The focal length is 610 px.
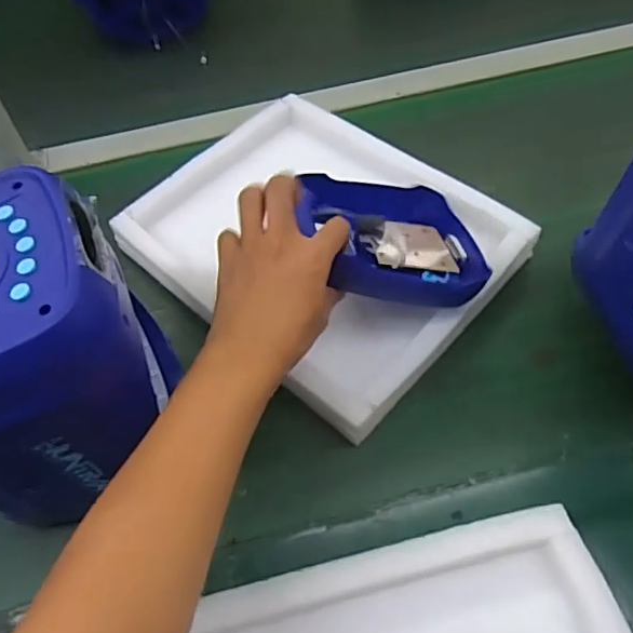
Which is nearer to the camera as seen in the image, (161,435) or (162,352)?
(161,435)

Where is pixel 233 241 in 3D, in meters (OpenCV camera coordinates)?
(-0.068, -0.062, 0.489)

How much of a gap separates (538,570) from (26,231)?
418mm

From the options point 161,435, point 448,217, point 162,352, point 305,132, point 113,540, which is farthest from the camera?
point 305,132

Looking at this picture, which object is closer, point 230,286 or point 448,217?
point 230,286

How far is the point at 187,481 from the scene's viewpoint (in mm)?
353

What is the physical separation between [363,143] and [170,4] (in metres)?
0.421

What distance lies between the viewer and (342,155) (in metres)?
0.705

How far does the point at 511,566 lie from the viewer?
455 millimetres

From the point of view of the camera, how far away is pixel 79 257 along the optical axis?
1.151ft

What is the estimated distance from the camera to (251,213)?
468 millimetres

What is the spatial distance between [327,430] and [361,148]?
34.2cm

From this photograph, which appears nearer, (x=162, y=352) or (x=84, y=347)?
(x=84, y=347)

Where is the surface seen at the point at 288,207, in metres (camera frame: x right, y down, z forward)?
(-0.022, -0.085, 0.467)

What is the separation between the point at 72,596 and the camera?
0.988ft

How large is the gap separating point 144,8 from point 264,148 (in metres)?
0.374

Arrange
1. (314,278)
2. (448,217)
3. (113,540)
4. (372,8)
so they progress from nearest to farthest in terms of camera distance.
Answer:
1. (113,540)
2. (314,278)
3. (448,217)
4. (372,8)

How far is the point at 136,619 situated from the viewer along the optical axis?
0.313m

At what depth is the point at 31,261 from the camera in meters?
0.355

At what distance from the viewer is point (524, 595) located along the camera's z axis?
0.447m

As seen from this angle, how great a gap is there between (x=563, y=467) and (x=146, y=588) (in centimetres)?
35.5

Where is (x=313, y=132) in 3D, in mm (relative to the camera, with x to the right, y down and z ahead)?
(-4, -223, 722)

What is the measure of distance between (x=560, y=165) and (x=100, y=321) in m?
0.813
